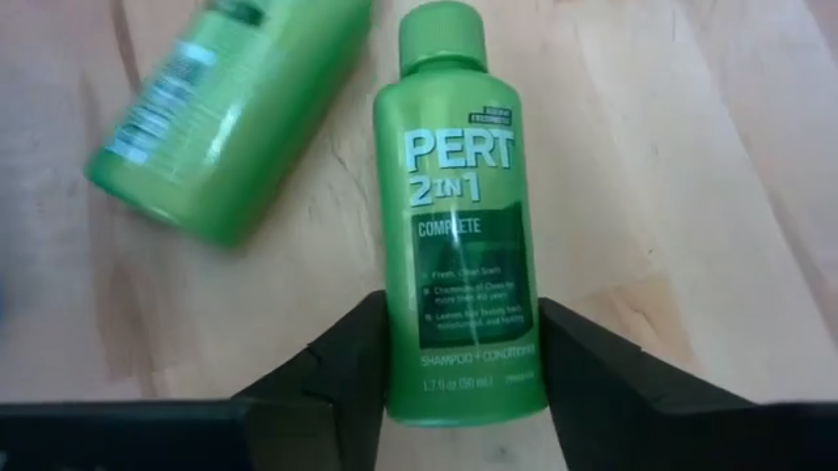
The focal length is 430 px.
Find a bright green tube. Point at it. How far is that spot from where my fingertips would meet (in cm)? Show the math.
Where the fingertips would meet: pixel (461, 313), depth ≈ 11.0 cm
Bright green tube: pixel (466, 381), depth ≈ 8.4 cm
Forward = object depth - fingertip depth = 8.4 - 11.0 = -2.6 cm
Right of the fingertips ≈ -0.1 cm
Down from the fingertips ≈ 0.9 cm
Distance = √(forward² + right² + down²) = √((-2.6)² + (-0.1)² + 0.9²) = 2.8 cm
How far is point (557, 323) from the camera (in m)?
0.089
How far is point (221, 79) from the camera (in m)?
0.086
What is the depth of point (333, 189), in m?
0.110
